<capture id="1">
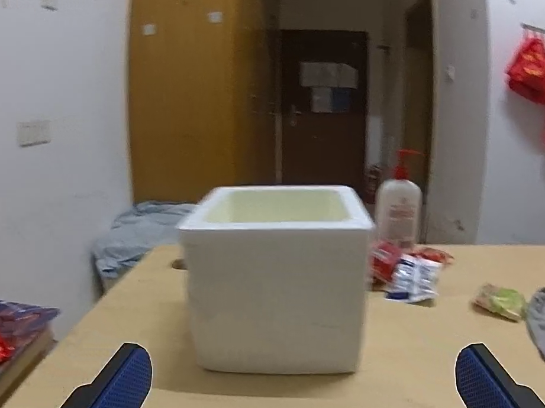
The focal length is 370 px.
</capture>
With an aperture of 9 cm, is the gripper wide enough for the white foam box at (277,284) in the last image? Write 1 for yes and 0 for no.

0

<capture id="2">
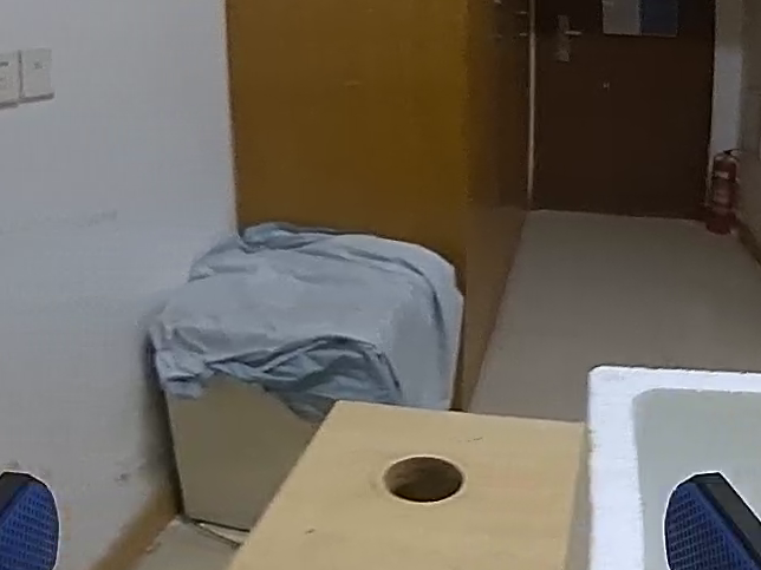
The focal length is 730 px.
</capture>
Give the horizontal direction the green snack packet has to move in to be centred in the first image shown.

left

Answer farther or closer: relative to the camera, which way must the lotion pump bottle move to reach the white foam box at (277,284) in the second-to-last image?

closer

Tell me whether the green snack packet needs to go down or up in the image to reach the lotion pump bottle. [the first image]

up

